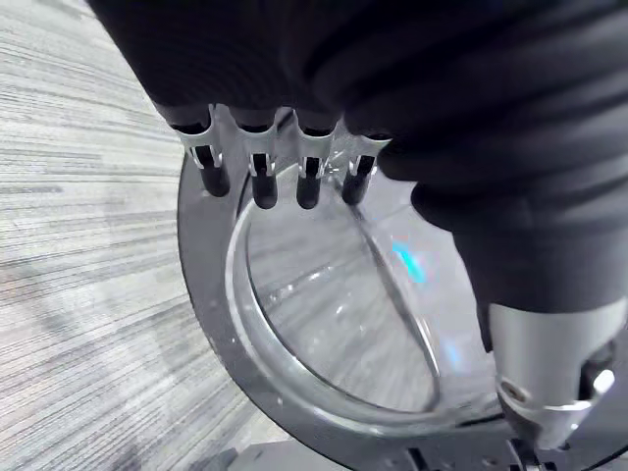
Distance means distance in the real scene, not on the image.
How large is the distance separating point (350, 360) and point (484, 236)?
0.795 ft

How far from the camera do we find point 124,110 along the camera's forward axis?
2.035 ft

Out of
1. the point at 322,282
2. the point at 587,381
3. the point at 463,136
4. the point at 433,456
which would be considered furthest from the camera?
the point at 322,282

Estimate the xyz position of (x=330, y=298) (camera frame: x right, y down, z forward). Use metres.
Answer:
(0.008, 0.051, 0.277)

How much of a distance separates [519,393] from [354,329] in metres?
0.199

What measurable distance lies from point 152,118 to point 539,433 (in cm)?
81.3

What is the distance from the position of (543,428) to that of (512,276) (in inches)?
2.49

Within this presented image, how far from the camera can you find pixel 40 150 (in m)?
0.462

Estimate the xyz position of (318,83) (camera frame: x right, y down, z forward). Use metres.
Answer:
(-0.001, -0.036, 0.066)

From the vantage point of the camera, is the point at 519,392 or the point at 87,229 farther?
the point at 87,229

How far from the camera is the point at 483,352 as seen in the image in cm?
23.5

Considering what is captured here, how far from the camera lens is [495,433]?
7.55 inches

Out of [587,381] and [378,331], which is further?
[378,331]

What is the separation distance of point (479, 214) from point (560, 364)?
4.9cm

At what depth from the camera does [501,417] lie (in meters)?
0.194

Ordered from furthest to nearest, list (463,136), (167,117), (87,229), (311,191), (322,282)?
(87,229), (322,282), (311,191), (167,117), (463,136)

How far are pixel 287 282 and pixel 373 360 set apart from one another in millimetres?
113

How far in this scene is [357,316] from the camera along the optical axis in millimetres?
283

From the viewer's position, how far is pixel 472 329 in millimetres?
249

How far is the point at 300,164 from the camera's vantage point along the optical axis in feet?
0.486

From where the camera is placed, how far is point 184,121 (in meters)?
0.102

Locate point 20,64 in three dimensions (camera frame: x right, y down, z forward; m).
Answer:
(-0.517, -0.310, 0.493)

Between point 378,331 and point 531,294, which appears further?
point 378,331
